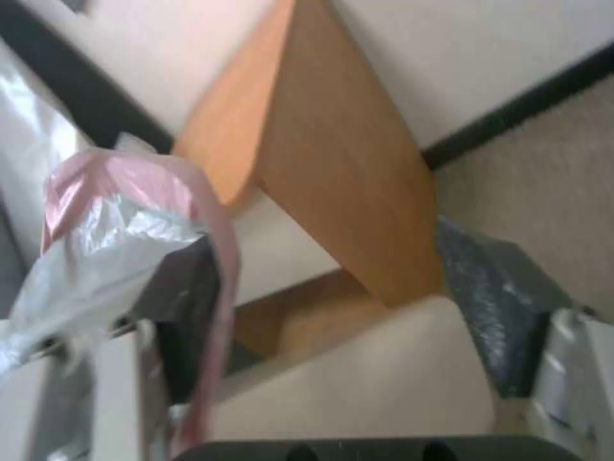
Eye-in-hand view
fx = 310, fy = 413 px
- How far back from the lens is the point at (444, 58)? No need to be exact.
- About 56 cm
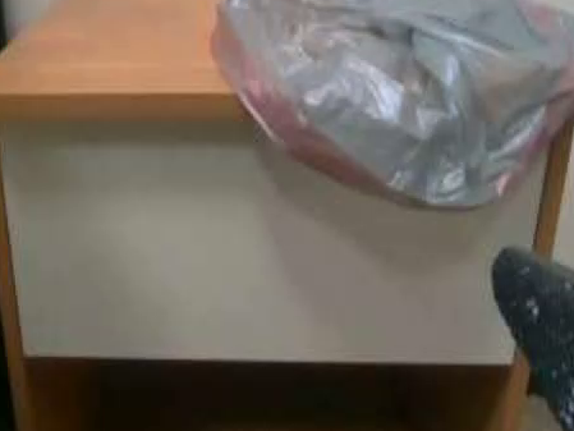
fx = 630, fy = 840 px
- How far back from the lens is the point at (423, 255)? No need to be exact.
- About 47 cm
